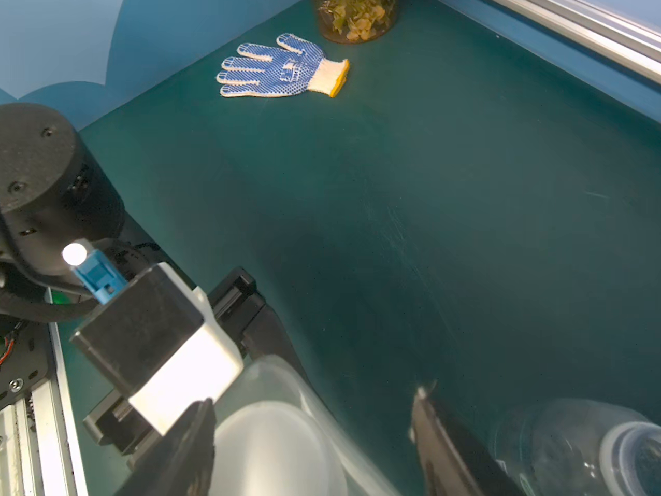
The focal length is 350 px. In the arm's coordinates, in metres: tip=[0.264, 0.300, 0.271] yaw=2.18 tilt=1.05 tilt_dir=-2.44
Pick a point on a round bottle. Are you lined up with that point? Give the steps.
Round bottle: at (617, 470)
Spot straight below the gripper: (352, 454)
Gap right in the image ≈ 0.128 m
Gap up in the image ≈ -0.009 m
Image right, in the arm's axes = (cos(yaw), sin(yaw)) = (cos(2.18), sin(2.18)) = (-0.572, 0.820)
Image up, in the arm's axes = (-sin(yaw), cos(yaw)) = (-0.820, -0.572)
Move = gap right * image right + gap up * image up = 0.128 * (-0.572, 0.820) + (-0.009) * (-0.820, -0.572) = (-0.066, 0.110) m
Goal = tip + move = (0.264, 0.300) + (-0.066, 0.110) = (0.198, 0.410) m
Length of the move = sqrt((-0.066)^2 + 0.110^2) = 0.128 m
Lined up (within 0.02 m)? 0.128 >= 0.02, so no
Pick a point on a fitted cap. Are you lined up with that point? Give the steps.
Fitted cap: at (272, 466)
Spot straight below the gripper: (352, 454)
Gap right in the image ≈ -0.009 m
Gap up in the image ≈ -0.010 m
Image right, in the arm's axes = (cos(yaw), sin(yaw)) = (cos(2.18), sin(2.18)) = (-0.572, 0.820)
Image up, in the arm's axes = (-sin(yaw), cos(yaw)) = (-0.820, -0.572)
Move = gap right * image right + gap up * image up = -0.009 * (-0.572, 0.820) + (-0.010) * (-0.820, -0.572) = (0.013, -0.002) m
Goal = tip + move = (0.264, 0.300) + (0.013, -0.002) = (0.277, 0.298) m
Length of the move = sqrt(0.013^2 + (-0.002)^2) = 0.013 m
Lined up (within 0.02 m)? 0.013 < 0.02, so yes
